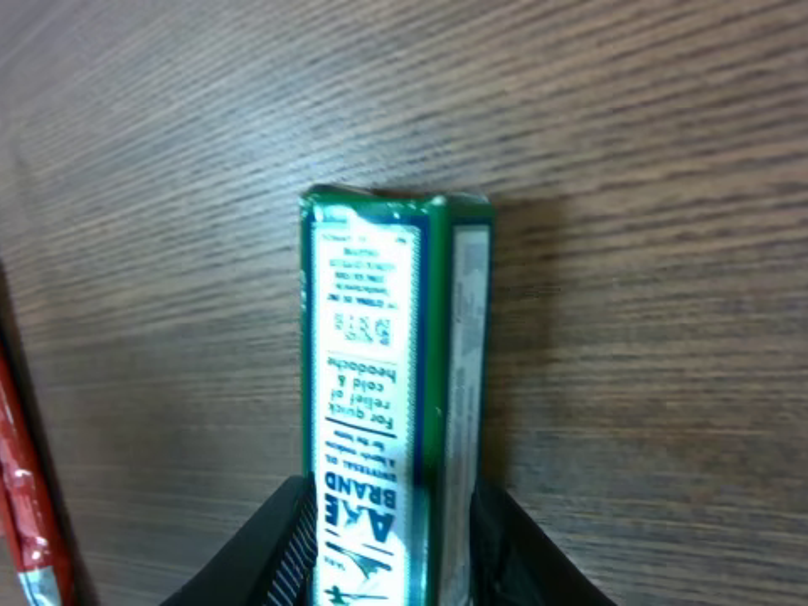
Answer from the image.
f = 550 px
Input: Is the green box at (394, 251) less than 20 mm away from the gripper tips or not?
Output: Nope.
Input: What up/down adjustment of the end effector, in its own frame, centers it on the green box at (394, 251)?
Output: Up: 44 mm.
